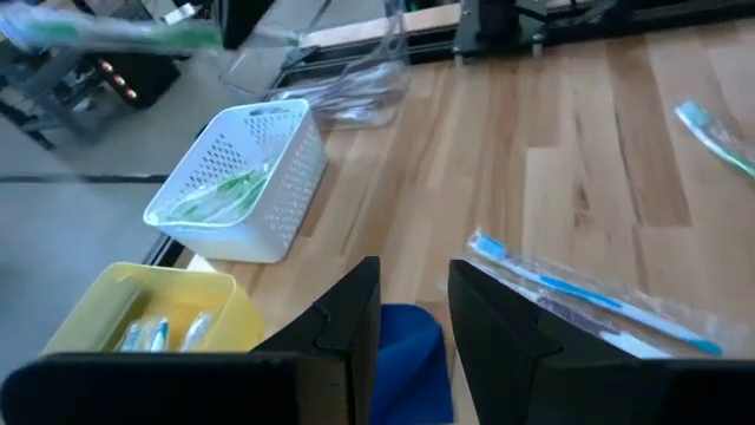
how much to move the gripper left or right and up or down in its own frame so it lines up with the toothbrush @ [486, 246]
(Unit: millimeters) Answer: Go 84 mm to the right and 87 mm down.
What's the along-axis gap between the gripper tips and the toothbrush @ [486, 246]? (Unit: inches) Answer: Approx. 8.5 in.
